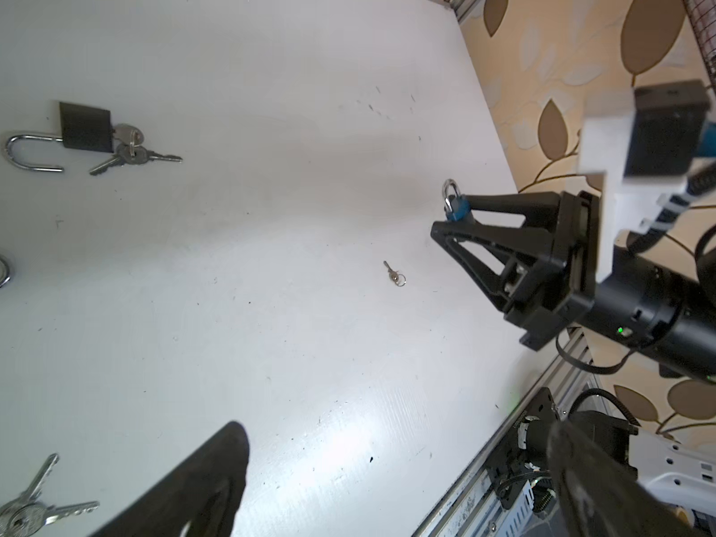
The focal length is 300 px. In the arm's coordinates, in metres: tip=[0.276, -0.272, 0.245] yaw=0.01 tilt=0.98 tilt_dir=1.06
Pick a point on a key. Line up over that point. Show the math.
Key: pixel (399, 278)
Going straight down, the gripper lands at: (241, 402)
Gap right in the image ≈ 0.169 m
Gap up in the image ≈ 0.136 m
Image right, in the arm's axes = (cos(yaw), sin(yaw)) = (cos(0.01), sin(0.01)) = (1.000, 0.010)
Image up, in the arm's axes = (-sin(yaw), cos(yaw)) = (-0.010, 1.000)
Move = gap right * image right + gap up * image up = 0.169 * (1.000, 0.010) + 0.136 * (-0.010, 1.000) = (0.168, 0.138) m
Goal = tip + move = (0.276, -0.272) + (0.168, 0.138) = (0.444, -0.134) m
Length of the move = sqrt(0.168^2 + 0.138^2) = 0.217 m
Lined up before the move (within 0.02 m)? 0.217 >= 0.02, so no
